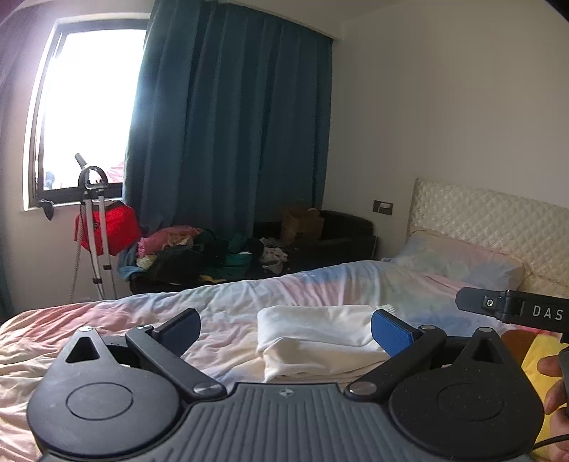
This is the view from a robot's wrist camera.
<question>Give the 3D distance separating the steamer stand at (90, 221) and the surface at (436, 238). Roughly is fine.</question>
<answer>6ft.</answer>
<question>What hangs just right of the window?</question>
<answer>A dark teal curtain</answer>
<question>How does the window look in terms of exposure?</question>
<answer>The window is overexposed and looks almost pure white.</answer>
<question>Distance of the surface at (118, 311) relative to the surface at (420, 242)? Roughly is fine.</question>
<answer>5ft.</answer>
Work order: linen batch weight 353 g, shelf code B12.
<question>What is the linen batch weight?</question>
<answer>353 g</answer>
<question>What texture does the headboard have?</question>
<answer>The headboard has a quilted, padded texture.</answer>
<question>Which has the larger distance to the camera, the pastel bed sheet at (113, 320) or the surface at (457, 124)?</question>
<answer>The surface at (457, 124).</answer>
